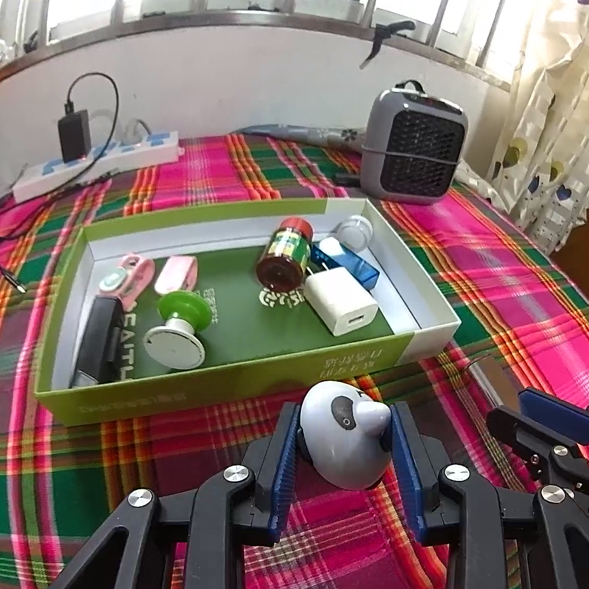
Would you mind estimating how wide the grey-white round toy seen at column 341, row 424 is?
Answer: about 2.7 centimetres
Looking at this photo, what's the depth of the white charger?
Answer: about 20.2 centimetres
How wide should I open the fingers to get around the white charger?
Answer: about 3.4 centimetres
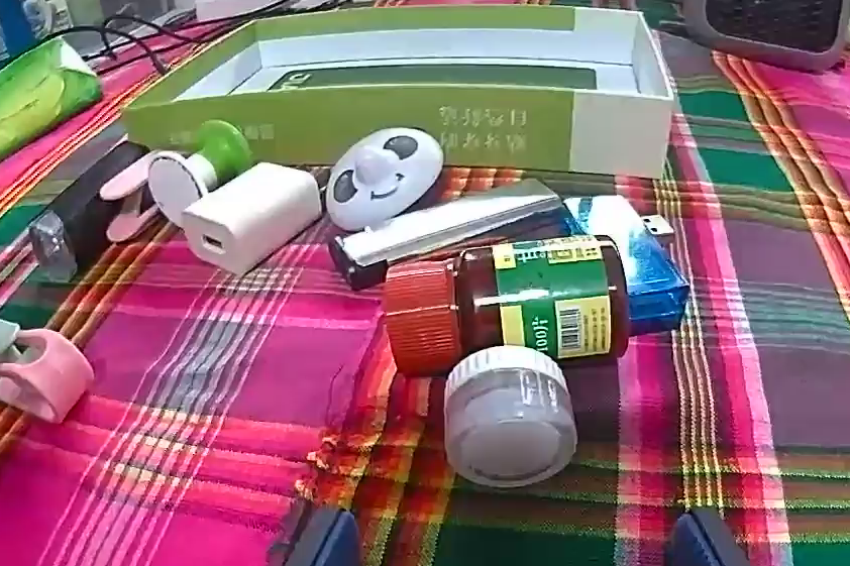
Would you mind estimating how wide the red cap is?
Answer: about 1.7 centimetres
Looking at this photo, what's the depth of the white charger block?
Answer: about 18.1 centimetres
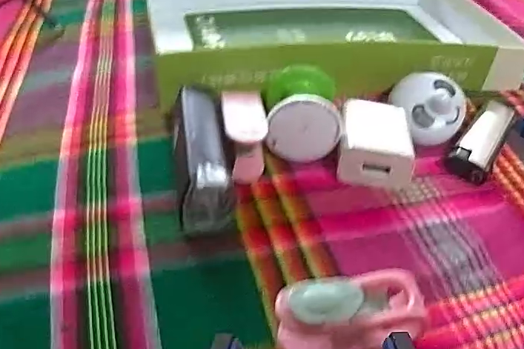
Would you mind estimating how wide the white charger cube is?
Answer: about 3.1 centimetres
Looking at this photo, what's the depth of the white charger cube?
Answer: about 19.3 centimetres
